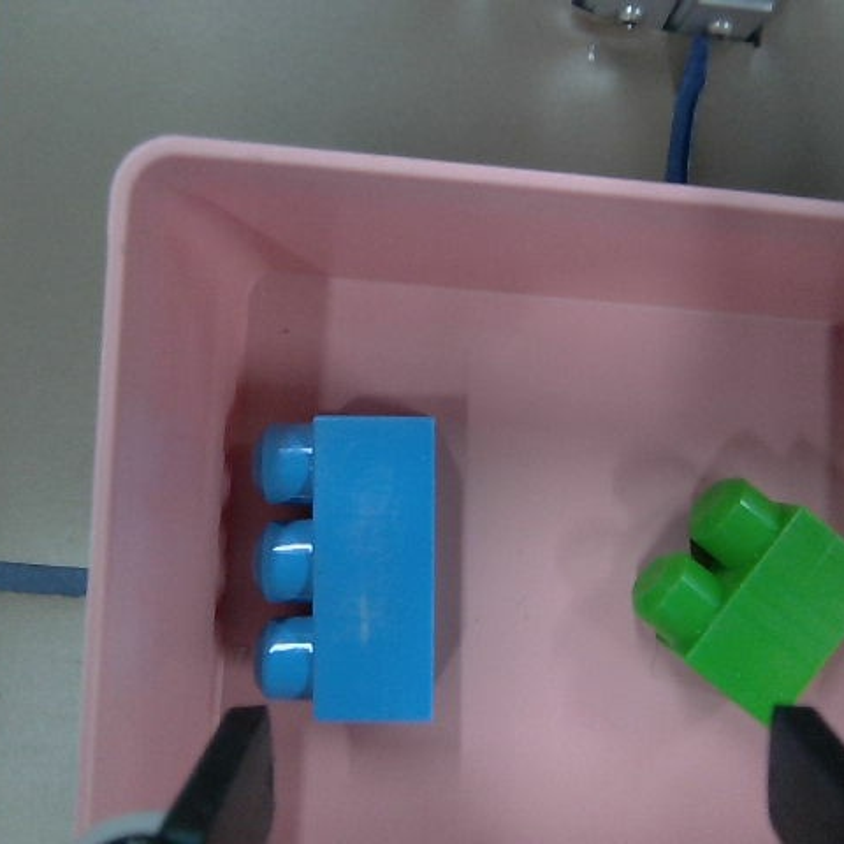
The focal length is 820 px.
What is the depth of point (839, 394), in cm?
30.1
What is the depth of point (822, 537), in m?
0.27
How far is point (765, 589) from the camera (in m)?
0.27
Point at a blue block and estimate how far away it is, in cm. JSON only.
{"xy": [359, 558], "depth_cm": 25.8}
